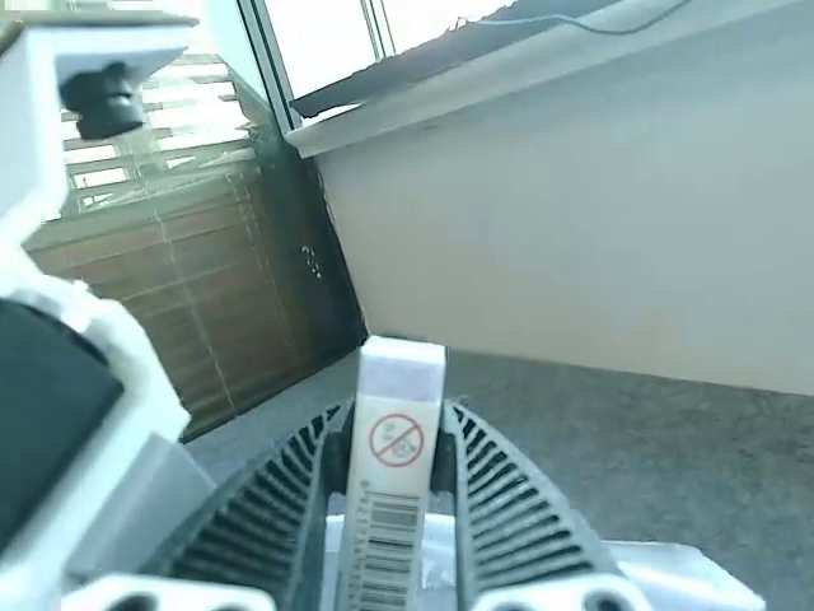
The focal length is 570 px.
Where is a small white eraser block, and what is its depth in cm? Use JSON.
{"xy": [393, 472], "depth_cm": 11.0}
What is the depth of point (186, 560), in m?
0.078
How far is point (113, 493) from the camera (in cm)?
9.1
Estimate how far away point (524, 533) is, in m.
0.086
